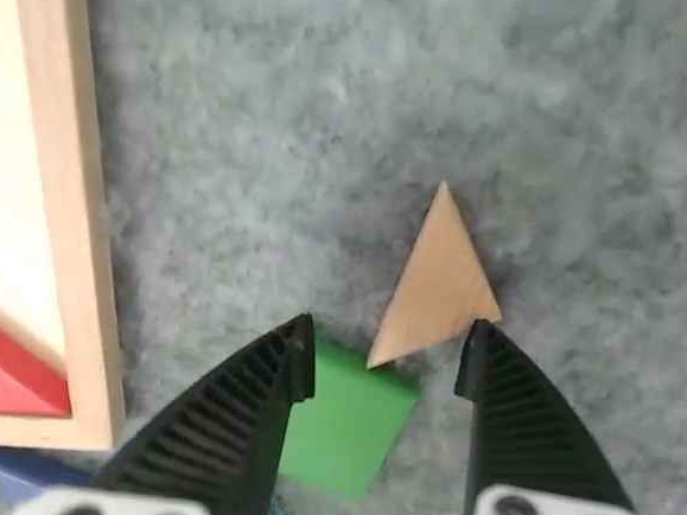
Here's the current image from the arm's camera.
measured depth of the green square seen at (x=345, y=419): 141 millimetres.
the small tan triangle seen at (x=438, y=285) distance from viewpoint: 132 millimetres.
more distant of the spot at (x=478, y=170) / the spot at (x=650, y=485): The spot at (x=650, y=485).
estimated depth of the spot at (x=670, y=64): 117 millimetres.
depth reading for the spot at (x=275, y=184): 129 millimetres.
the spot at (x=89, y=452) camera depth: 157 millimetres.
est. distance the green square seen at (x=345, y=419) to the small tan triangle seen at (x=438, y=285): 43 millimetres.
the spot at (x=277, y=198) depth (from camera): 130 millimetres.
